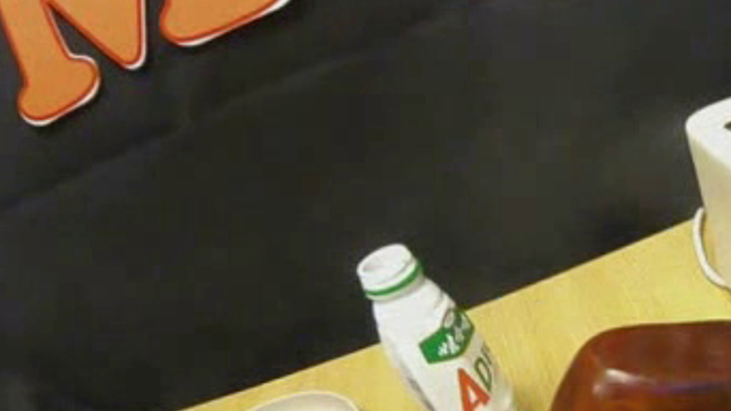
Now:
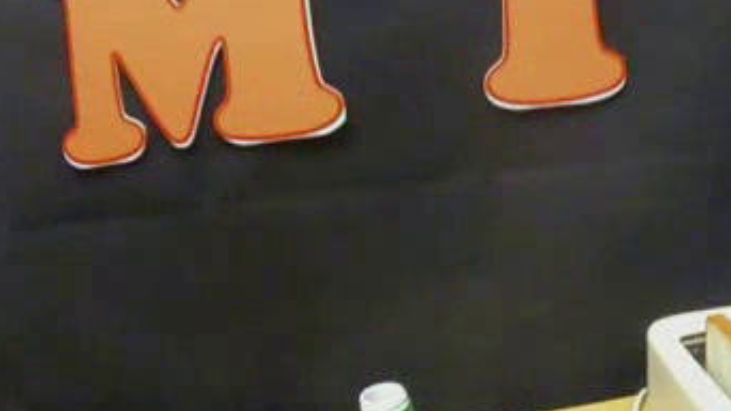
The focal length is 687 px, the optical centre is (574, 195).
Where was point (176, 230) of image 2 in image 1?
[156, 159]
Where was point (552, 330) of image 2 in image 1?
[582, 162]
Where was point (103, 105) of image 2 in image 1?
[46, 53]
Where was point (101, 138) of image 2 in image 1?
[53, 86]
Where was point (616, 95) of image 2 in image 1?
out of view
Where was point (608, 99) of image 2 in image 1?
out of view
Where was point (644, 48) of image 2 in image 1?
out of view
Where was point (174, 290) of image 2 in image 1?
[172, 223]
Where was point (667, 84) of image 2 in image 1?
out of view
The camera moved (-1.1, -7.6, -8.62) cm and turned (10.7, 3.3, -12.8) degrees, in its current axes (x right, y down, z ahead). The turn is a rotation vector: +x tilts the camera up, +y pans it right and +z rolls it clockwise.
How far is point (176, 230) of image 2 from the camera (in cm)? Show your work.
In image 1: (156, 159)
Lens distortion: too large to triangulate
Depth by eye: about 69.3 cm
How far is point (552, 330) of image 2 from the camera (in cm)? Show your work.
In image 1: (582, 162)
Lens distortion: too large to triangulate
Depth by eye: about 81.0 cm
